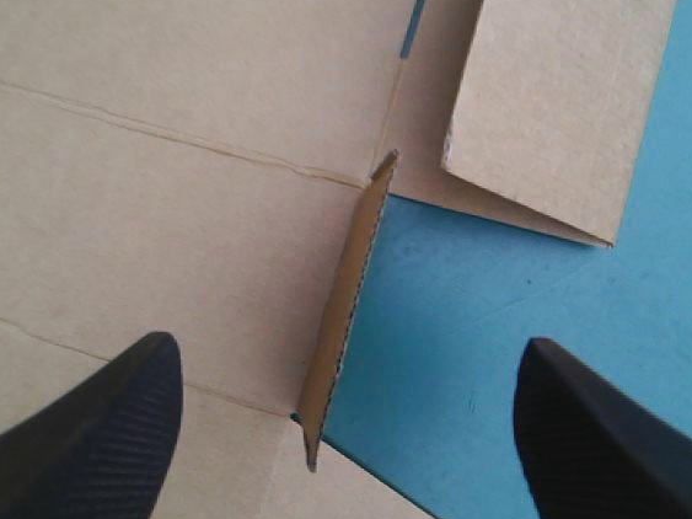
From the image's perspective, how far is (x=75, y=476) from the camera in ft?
0.26

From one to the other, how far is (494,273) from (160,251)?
0.14m

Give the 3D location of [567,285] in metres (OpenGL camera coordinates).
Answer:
(0.092, -0.011, -0.256)

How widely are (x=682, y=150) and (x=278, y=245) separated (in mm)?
176

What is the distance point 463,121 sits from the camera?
0.20 metres

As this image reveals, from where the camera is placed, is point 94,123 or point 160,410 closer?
point 160,410

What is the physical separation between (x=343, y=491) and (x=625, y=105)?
193 millimetres

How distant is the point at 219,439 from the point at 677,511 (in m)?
0.21

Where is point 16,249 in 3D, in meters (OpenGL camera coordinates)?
(-0.143, 0.005, -0.266)

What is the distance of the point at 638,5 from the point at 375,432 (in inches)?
8.02

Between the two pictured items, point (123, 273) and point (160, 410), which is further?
point (123, 273)

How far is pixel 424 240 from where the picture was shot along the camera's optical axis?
260 mm

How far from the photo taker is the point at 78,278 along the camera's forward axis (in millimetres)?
264

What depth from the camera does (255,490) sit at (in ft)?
0.84

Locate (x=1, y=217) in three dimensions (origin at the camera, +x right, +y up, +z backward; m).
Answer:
(-0.151, 0.019, -0.268)

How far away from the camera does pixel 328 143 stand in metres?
0.26

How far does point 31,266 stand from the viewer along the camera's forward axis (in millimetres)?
265

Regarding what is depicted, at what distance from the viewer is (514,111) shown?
211 millimetres

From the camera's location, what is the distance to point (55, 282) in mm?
264

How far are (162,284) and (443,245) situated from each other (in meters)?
0.12

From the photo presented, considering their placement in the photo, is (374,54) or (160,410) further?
(374,54)
